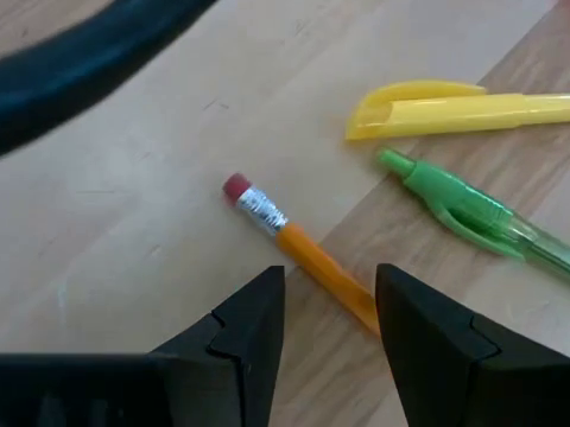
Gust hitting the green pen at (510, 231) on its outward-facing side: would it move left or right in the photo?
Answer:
left
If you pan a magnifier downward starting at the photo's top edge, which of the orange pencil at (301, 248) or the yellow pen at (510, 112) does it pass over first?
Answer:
the yellow pen
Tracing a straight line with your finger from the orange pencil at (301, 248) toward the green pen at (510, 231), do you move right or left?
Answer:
right
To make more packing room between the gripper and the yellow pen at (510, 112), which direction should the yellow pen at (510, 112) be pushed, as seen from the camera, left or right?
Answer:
right
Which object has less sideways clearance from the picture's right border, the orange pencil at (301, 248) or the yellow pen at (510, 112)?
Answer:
the yellow pen
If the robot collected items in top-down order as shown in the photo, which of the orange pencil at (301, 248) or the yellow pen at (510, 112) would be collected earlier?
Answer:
the yellow pen
